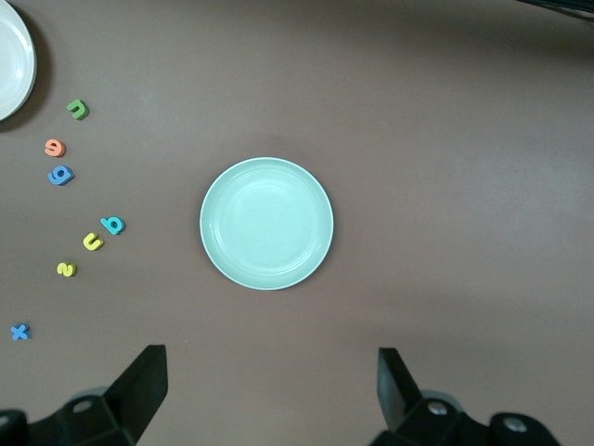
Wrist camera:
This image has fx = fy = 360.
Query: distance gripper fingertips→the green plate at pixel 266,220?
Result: 396 millimetres
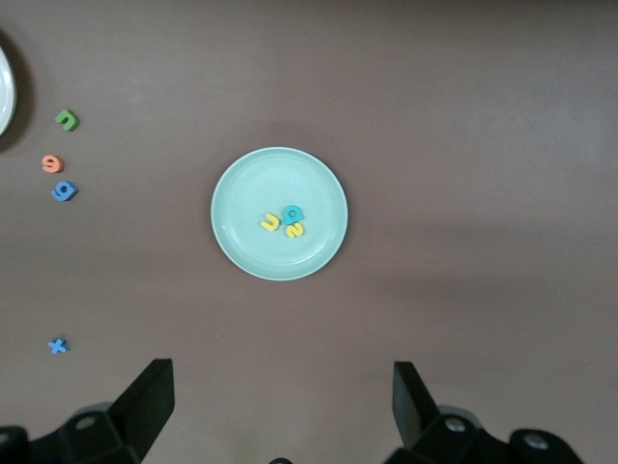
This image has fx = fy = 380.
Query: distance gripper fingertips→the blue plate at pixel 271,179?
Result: 415 millimetres
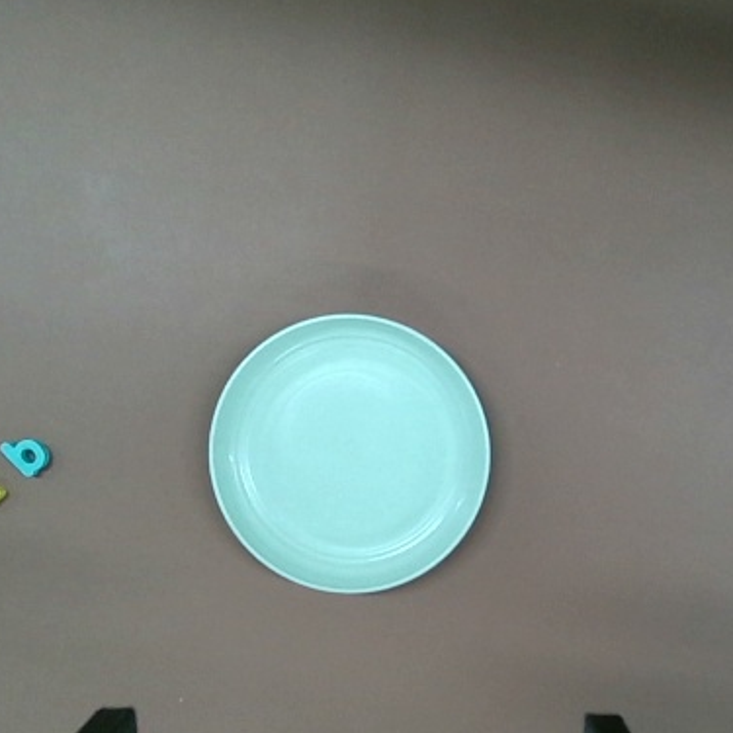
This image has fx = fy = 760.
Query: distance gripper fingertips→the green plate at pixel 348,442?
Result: 396 millimetres
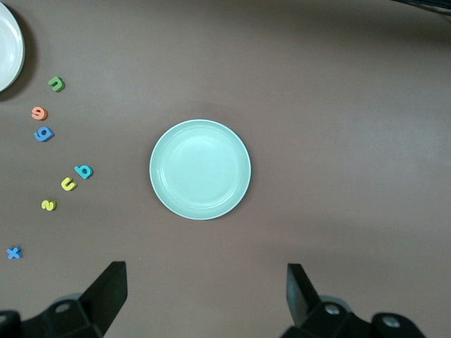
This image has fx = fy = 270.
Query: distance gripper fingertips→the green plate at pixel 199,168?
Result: 397 millimetres
